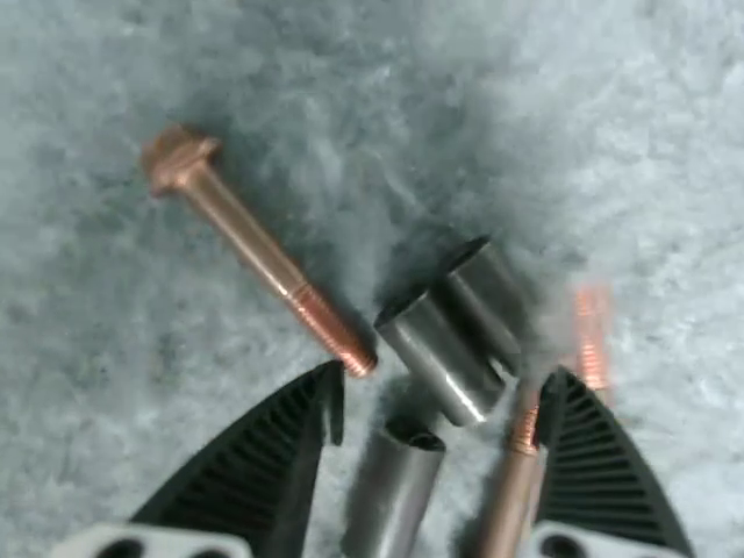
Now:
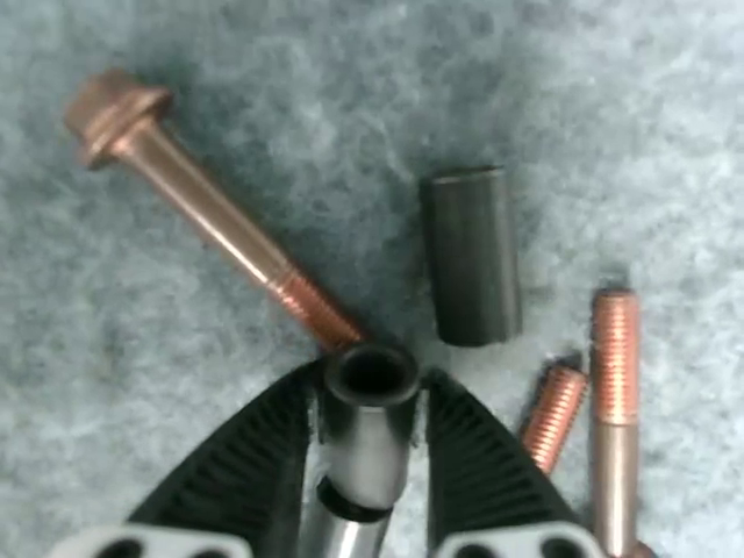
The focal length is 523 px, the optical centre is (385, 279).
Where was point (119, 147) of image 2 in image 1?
[180, 182]
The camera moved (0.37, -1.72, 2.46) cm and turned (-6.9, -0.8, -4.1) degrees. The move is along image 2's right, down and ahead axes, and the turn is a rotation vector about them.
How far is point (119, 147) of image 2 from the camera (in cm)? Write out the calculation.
In image 1: (180, 182)
Lens distortion: small
With the camera's turn undone = (180, 182) rotated by (6.9, 0.8, 4.1) degrees = (192, 101)
Parallax in x = 192 - 119 = 73 px
Pixels from centre = 192 - 385 = -193 px
Depth = (focal length · move right - pixels from centre · move ahead) / parallax = (523 · 0.37 - (-193) · 2.46) / 73 = (193.51 - (-474.78)) / 73 = 668.29 / 73 = 9.2 cm
